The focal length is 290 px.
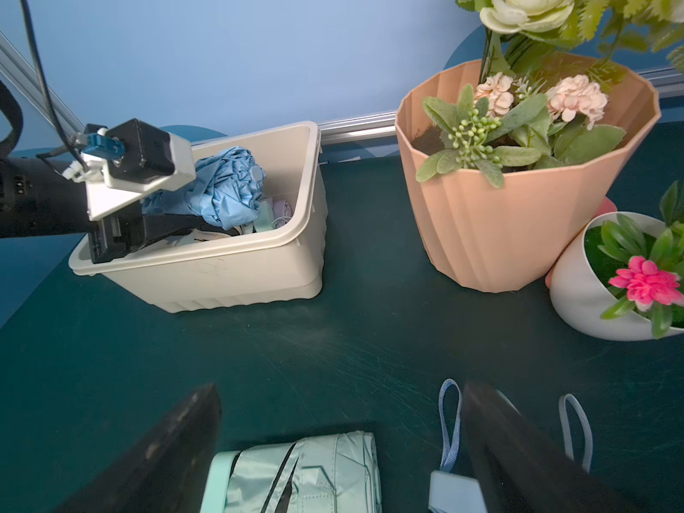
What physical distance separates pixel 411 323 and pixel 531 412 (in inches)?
5.28

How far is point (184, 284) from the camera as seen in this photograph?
1.191 ft

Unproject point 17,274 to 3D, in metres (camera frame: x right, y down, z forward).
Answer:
(-0.629, 0.032, 0.543)

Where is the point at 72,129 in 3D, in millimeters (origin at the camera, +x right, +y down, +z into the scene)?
(-582, -255, 595)

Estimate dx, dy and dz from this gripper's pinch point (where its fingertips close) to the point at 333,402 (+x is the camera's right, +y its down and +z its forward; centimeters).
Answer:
(-0.8, 10.1, 22.2)

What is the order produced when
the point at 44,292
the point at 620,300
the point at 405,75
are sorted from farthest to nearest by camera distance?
the point at 44,292 > the point at 405,75 > the point at 620,300

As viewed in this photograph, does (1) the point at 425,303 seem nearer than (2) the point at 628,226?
No

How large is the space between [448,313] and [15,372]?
65.3 centimetres

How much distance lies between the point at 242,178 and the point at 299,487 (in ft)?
0.89

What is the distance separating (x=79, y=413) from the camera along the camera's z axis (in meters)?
0.38

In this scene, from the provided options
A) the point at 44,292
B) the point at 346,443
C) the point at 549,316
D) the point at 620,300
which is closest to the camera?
the point at 620,300

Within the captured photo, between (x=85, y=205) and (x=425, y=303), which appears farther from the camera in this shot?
(x=425, y=303)

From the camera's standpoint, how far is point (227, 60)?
467 mm

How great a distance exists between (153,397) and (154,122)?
49.8 cm

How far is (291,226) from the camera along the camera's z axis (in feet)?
0.95

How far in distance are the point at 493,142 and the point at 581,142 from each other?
77mm

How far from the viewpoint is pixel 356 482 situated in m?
0.25

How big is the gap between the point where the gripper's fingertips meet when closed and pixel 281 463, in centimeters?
23.0

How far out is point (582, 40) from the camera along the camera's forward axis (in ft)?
0.61

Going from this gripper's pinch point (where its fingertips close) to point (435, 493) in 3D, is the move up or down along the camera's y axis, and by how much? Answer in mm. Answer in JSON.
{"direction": "down", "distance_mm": 133}

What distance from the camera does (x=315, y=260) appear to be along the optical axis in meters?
0.37

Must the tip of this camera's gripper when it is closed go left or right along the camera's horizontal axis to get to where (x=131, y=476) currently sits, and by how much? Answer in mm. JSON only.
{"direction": "left", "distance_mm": 42}

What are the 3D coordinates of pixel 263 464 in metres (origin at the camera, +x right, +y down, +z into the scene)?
(-0.075, 0.184, 0.279)

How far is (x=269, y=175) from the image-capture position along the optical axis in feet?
1.50

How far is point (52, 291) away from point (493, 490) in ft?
2.52

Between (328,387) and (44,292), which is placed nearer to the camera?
(328,387)

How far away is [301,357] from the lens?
1.175 ft
